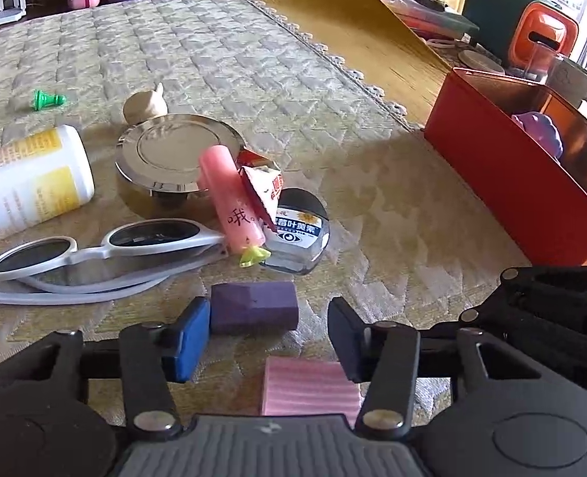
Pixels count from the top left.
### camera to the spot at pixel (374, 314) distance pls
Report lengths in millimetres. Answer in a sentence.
From the viewpoint of this photo, the spot at pixel (374, 314) is 187 mm away.

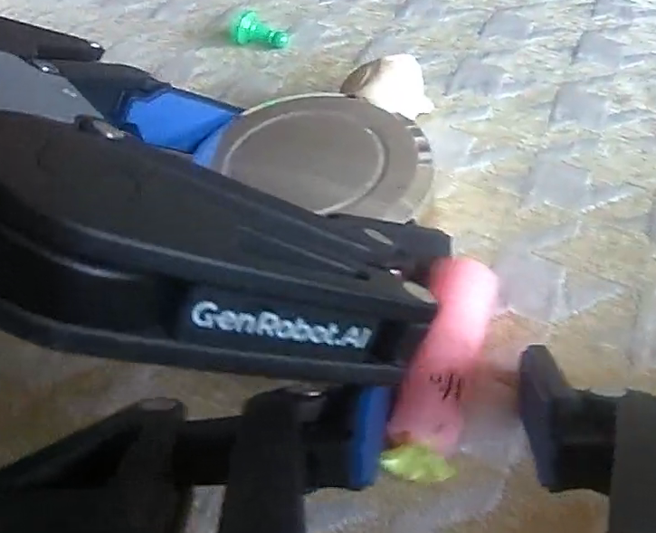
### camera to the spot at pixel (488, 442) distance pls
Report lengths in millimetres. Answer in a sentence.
From the viewpoint of this photo, the spot at pixel (488, 442) is 157 mm away.

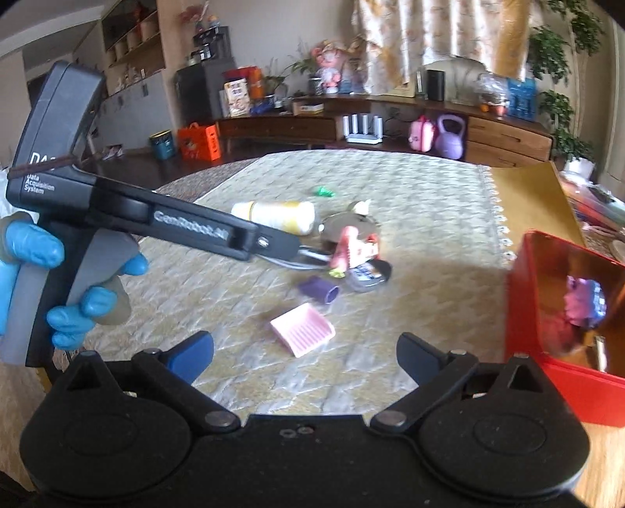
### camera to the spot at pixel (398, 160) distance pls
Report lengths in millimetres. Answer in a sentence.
From the viewpoint of this photo, the spot at pixel (398, 160) is 597 mm away.

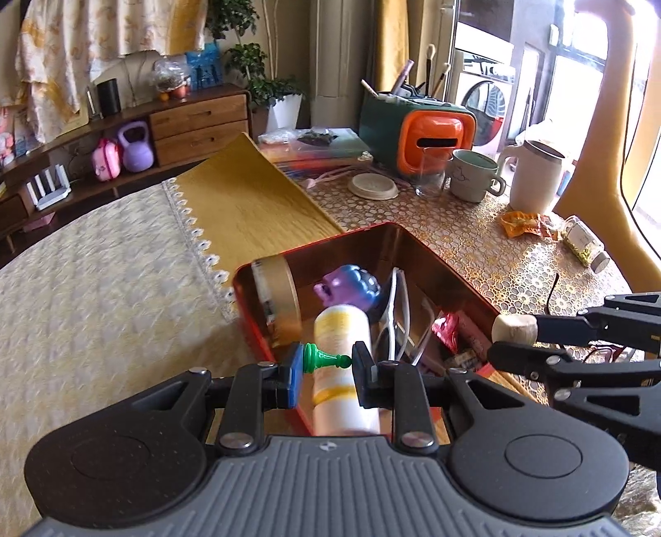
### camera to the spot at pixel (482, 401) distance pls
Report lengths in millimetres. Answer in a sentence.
From the viewpoint of this photo, the spot at pixel (482, 401) is 78 mm away.

